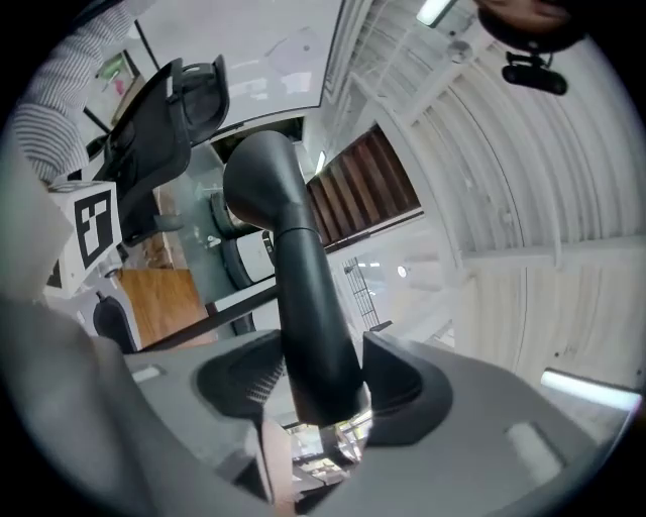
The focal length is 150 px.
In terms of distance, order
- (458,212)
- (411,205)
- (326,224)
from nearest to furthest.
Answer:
1. (458,212)
2. (411,205)
3. (326,224)

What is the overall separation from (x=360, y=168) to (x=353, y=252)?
1.54 metres

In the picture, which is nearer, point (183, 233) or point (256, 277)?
point (183, 233)

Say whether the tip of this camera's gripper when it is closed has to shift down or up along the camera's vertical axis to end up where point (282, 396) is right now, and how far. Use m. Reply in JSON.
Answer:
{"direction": "down", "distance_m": 1.042}

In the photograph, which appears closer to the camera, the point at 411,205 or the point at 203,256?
the point at 203,256

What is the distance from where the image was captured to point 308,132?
9.817ft

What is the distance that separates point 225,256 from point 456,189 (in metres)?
2.76

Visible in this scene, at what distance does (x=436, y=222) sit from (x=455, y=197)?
1.204 feet

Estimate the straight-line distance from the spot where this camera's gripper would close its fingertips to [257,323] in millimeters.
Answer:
1558

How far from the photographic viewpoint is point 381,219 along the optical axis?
2.07 meters

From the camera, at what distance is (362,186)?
2.11 metres

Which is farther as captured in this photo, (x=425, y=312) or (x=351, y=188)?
(x=351, y=188)

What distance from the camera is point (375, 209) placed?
2112 millimetres

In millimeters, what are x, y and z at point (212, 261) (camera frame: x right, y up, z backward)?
(-1248, -42, -1481)

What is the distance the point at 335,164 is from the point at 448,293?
2.45 metres

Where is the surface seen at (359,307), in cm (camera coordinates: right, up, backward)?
(179.4, -253.0, -735.5)

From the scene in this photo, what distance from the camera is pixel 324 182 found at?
2538mm

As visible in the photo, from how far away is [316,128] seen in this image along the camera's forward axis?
9.405ft

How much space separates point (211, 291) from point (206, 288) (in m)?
0.07

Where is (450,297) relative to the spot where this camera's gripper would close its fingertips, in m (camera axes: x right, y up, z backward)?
(1.301, -0.358, -1.163)

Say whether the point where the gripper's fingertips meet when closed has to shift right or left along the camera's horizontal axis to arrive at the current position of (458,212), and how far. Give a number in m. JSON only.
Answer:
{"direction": "right", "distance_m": 1.459}

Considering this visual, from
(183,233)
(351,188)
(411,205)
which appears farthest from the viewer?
(351,188)

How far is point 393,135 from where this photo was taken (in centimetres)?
138.8

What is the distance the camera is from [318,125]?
2778 mm

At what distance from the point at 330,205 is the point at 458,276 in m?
2.16

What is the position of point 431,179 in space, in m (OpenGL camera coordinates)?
(1.084, 0.789, -1.254)

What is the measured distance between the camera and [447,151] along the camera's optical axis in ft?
3.65
